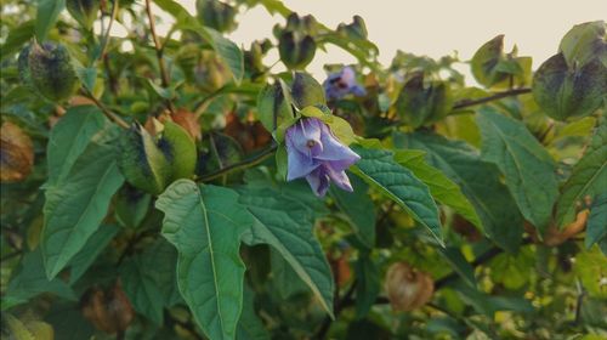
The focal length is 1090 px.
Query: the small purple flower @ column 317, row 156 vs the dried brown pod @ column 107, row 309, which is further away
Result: the dried brown pod
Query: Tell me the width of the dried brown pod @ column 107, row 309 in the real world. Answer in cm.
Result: 2.4 centimetres
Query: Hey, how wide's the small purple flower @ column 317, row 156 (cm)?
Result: 3.1 centimetres
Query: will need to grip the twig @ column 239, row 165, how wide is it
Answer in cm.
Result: 0.3 centimetres
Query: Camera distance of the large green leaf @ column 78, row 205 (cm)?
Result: 47.0 centimetres
